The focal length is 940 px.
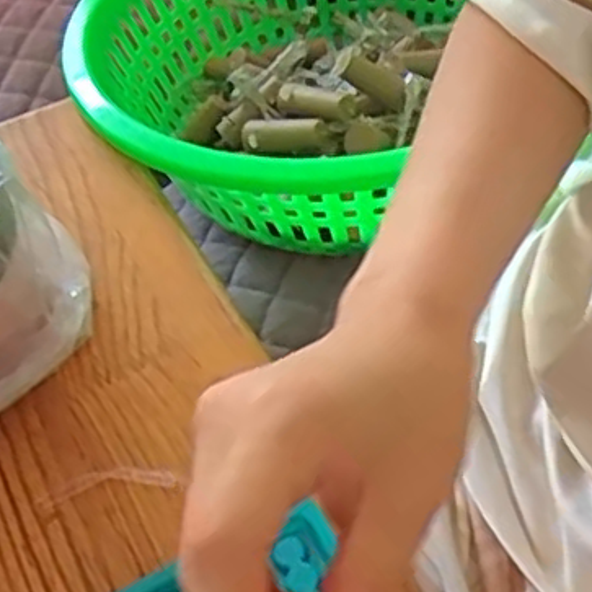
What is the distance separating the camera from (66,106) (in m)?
0.515

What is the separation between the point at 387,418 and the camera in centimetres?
23.9

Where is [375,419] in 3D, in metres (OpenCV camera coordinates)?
(0.020, 0.031, 0.236)

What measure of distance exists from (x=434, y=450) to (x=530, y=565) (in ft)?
0.436

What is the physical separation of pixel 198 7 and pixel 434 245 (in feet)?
1.383

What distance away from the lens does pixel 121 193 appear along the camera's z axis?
481 millimetres

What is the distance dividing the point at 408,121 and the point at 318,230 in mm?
100

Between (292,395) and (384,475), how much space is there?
31mm

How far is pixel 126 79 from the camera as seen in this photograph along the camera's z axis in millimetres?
594

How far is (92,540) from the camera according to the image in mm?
369

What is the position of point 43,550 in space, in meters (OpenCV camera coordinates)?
(-0.097, 0.097, 0.371)

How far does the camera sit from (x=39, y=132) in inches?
19.86

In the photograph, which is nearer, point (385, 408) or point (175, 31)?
point (385, 408)

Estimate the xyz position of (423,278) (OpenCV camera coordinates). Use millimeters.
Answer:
(38, -6, 282)

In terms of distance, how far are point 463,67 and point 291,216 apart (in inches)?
6.59

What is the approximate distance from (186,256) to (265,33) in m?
0.290

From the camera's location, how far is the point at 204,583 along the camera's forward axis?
20.3 cm

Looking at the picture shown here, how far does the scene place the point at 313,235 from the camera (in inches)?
20.40

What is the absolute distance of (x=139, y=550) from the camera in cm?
36.3
